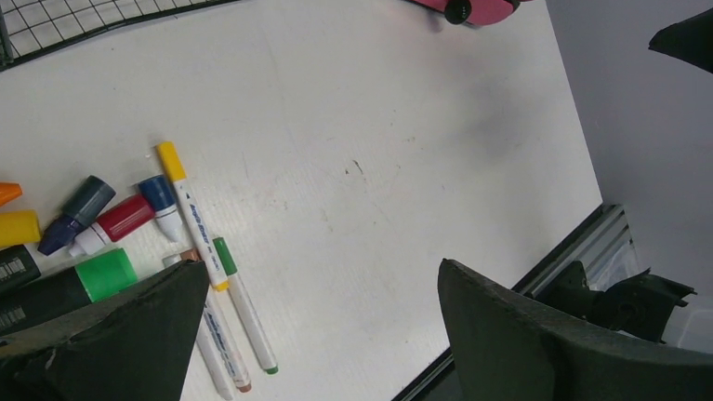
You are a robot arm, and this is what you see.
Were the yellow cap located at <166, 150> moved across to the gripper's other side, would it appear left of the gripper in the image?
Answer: no
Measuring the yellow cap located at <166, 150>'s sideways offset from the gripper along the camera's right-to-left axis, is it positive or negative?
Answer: positive
